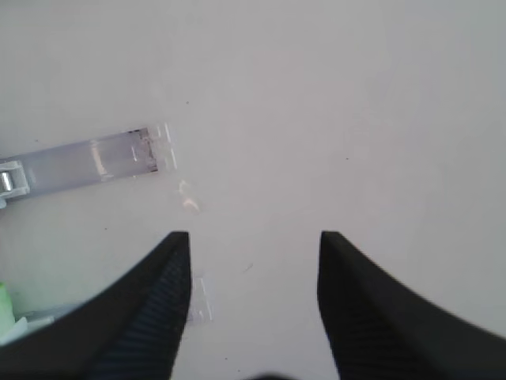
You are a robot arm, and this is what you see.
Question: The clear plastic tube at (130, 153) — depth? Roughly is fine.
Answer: The clear plastic tube at (130, 153) lies at roughly 30cm from the camera.

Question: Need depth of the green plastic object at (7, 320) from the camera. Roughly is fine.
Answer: In camera coordinates, the green plastic object at (7, 320) has a depth of 28cm.

